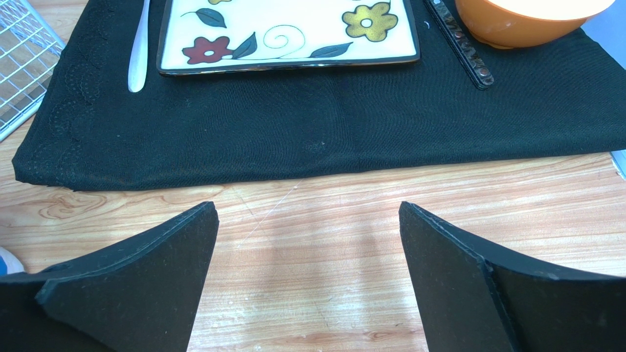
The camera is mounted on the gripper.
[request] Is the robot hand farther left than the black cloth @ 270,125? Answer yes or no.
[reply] No
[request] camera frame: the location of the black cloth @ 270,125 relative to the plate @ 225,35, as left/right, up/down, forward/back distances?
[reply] 0.044 m to the right, 0.084 m down and 0.037 m back
